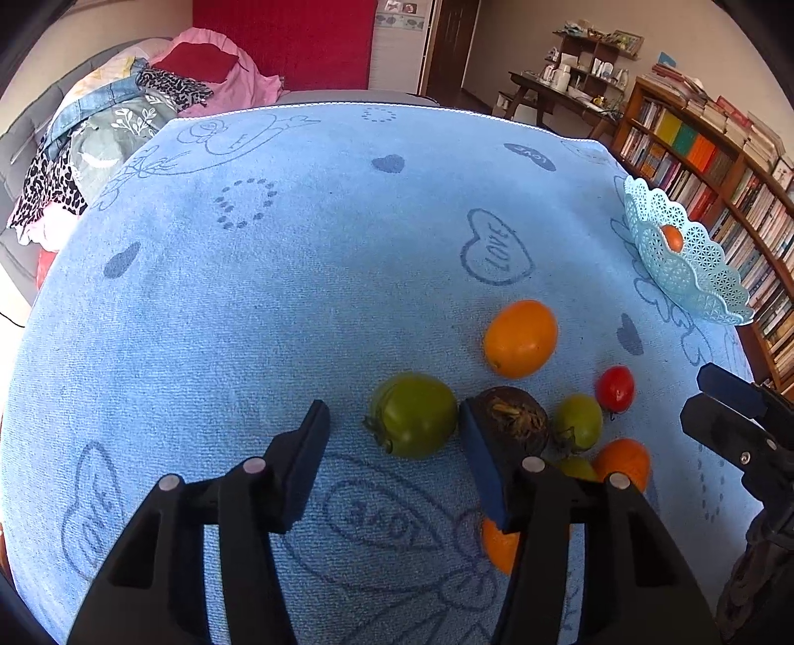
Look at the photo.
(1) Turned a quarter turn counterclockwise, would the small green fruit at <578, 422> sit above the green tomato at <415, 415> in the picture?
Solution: Yes
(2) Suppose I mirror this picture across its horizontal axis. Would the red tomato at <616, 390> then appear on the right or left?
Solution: Right
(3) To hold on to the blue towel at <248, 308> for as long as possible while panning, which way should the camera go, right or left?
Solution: Left
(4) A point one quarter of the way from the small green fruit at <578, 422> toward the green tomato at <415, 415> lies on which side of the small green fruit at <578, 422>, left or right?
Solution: Left
